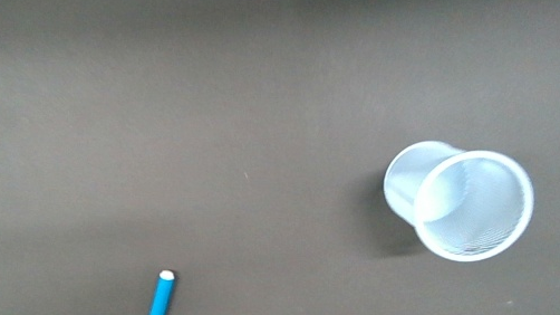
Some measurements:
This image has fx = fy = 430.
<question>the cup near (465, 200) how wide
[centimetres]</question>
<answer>8.6 cm</answer>
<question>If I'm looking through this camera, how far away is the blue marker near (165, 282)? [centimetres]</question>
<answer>47.0 cm</answer>
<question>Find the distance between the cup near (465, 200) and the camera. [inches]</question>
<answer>16.5 in</answer>
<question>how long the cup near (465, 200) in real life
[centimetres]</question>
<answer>12.6 cm</answer>
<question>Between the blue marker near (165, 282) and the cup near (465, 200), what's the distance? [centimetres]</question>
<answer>31.6 cm</answer>
